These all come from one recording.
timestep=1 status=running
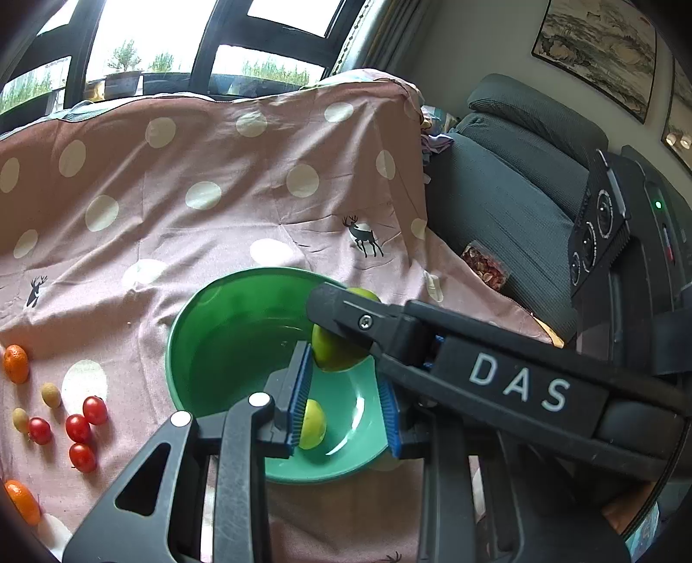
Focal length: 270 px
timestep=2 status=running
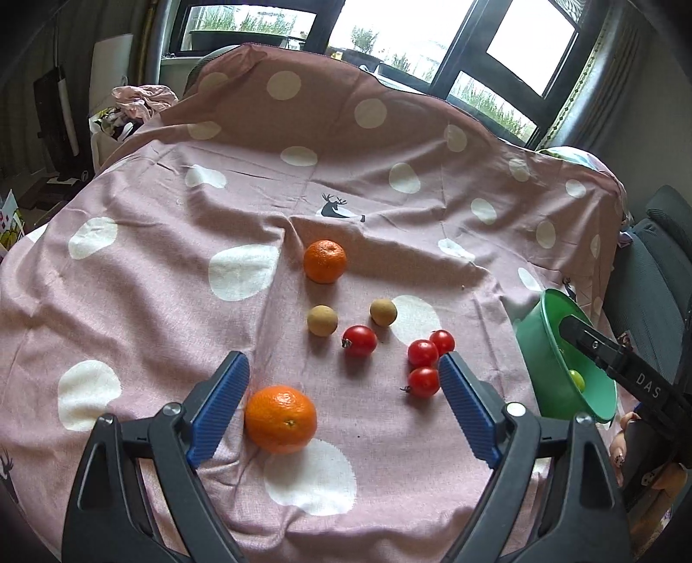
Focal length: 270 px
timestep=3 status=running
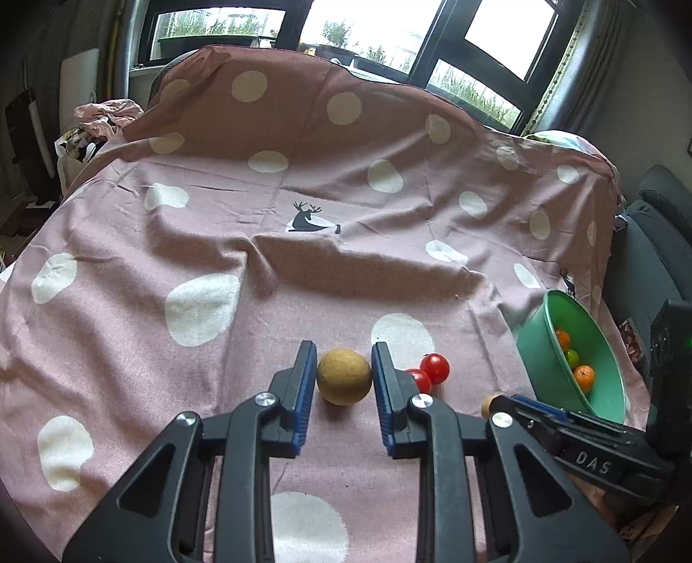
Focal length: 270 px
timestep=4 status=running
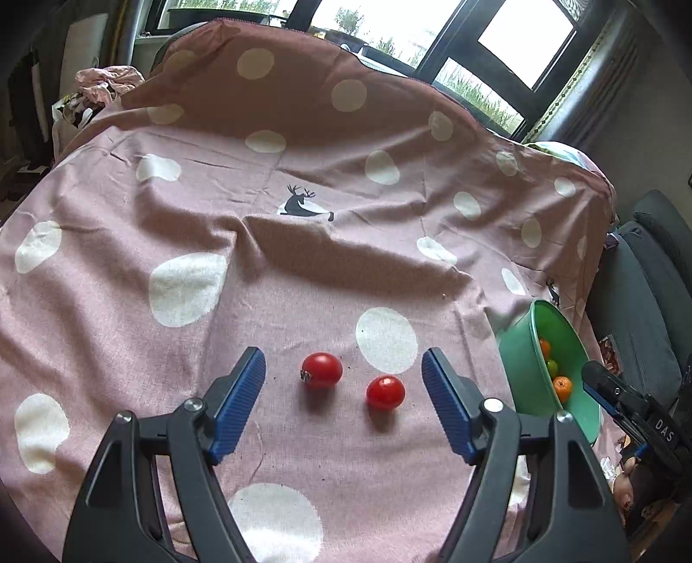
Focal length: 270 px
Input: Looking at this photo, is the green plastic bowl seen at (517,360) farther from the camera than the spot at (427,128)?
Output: No.
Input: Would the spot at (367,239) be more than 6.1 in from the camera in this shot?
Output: Yes.
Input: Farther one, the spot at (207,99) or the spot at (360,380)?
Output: The spot at (207,99).
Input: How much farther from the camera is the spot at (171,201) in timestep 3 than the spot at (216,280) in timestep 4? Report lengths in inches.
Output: 3.4 in.
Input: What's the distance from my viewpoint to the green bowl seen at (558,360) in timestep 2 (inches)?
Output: Approximately 7.7 in.
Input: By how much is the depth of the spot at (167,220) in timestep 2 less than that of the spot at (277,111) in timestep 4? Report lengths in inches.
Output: 5.8 in.
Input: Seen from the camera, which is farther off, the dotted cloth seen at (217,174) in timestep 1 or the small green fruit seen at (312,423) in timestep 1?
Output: The dotted cloth.
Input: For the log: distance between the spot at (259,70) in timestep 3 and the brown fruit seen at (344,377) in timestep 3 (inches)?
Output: Approximately 21.0 in.
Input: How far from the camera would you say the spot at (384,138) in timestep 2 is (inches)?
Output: Approximately 18.9 in.
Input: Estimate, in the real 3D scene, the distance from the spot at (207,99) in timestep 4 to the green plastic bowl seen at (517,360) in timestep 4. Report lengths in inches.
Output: Approximately 23.4 in.
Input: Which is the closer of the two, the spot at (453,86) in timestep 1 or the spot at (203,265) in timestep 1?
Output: The spot at (203,265) in timestep 1.
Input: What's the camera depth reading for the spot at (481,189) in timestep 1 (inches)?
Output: Approximately 24.9 in.
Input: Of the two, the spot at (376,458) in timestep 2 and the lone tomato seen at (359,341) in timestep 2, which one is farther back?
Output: The lone tomato seen at (359,341) in timestep 2.
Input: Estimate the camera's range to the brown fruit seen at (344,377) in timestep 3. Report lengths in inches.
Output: Approximately 4.7 in.
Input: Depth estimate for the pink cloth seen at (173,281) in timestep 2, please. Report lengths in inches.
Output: Approximately 8.0 in.
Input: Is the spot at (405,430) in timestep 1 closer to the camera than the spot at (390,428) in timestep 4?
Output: Yes.
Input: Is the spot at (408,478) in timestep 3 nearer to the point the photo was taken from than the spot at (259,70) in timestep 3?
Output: Yes.
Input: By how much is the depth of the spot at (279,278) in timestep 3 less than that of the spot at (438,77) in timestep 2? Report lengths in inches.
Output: 24.6 in.
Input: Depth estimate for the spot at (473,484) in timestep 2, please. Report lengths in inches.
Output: Approximately 6.1 in.
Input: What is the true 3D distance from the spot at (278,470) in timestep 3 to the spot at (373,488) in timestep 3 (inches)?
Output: Approximately 2.7 in.
